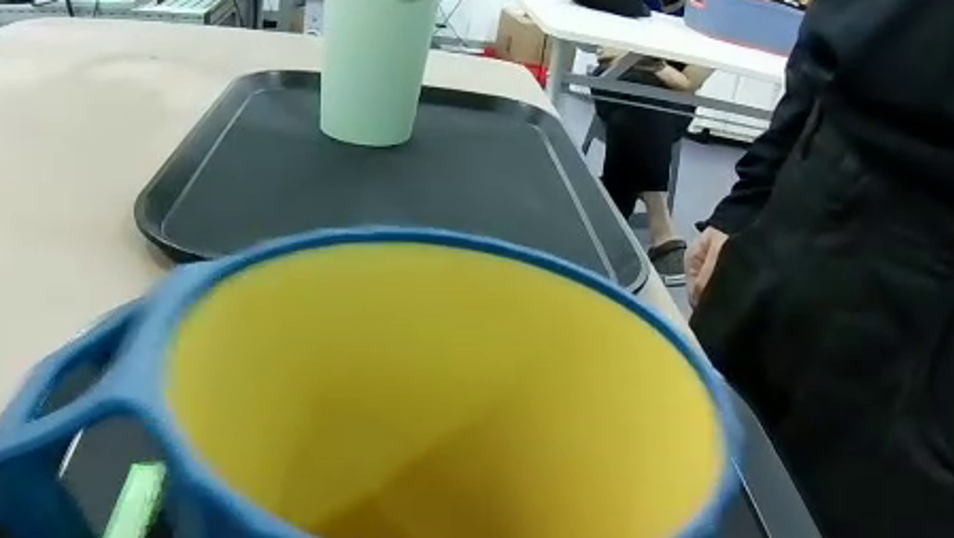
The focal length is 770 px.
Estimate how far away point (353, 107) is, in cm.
51.1
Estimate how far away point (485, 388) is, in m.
0.126
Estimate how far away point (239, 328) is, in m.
0.113
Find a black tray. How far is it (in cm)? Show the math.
Location: (489, 166)
Endpoints: (167, 161), (602, 190)
Apparent span = sqrt((602 - 167)**2 + (190 - 161)**2) = 436 px
Actual span ~ 27.1 cm
Distance = focal length * actual span / apparent span = 770 * 27.1 / 436 = 47.9 cm
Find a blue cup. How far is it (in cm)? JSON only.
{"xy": [451, 456], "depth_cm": 13.2}
